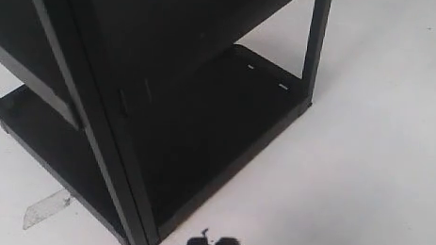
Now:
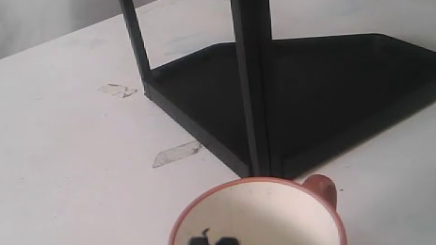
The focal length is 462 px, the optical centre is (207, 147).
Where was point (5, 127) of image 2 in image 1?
out of view
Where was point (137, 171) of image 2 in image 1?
[6, 236]
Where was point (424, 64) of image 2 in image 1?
[278, 86]
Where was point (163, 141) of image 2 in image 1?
[30, 191]
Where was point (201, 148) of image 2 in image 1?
[72, 199]
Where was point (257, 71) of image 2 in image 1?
[122, 181]
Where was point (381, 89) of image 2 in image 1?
[242, 120]
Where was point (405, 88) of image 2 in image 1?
[262, 119]
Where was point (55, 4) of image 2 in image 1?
out of view
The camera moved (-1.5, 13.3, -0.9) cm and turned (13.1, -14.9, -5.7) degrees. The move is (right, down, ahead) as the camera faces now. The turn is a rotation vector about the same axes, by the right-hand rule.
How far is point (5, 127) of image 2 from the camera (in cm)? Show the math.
Match in image 1: out of view, so can't triangulate
Depth by eye ≈ 51.5 cm
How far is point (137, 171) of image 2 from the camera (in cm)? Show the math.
Match in image 1: (6, 236)
Lens distortion: small
Without the rotation = (6, 236) rotated by (-13.1, 14.9, 5.7) degrees = (116, 326)
Parallax in y = 326 - 171 = 155 px
Pixels from centre = 326 - 147 = 179 px
Depth = (focal length × move down - pixels from centre × move ahead) / parallax = (462 × 13.3 - 179 × (-0.9)) / 155 = (6144.6 - (-161.1)) / 155 = 6305.7 / 155 = 40.7 cm
